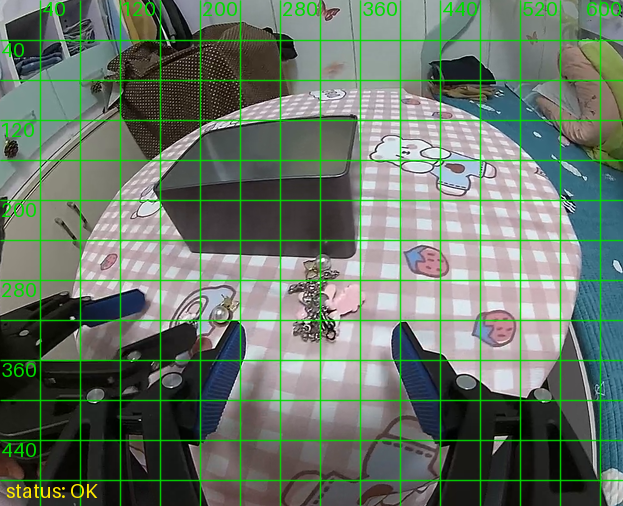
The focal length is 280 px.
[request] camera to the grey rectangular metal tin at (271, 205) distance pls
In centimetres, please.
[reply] 17.2 centimetres
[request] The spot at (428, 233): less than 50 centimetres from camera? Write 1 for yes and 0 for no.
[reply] 1
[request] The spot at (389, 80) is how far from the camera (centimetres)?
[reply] 131.1 centimetres
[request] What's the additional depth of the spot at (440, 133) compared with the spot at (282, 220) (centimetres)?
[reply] 12.2 centimetres
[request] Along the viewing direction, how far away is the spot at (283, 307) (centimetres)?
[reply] 17.9 centimetres
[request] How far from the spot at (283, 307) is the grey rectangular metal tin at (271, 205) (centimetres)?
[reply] 6.5 centimetres
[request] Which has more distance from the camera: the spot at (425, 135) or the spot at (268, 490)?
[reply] the spot at (425, 135)
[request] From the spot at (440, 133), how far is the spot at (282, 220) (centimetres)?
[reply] 25.1 centimetres
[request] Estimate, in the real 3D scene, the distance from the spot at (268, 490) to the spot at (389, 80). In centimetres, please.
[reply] 168.3 centimetres
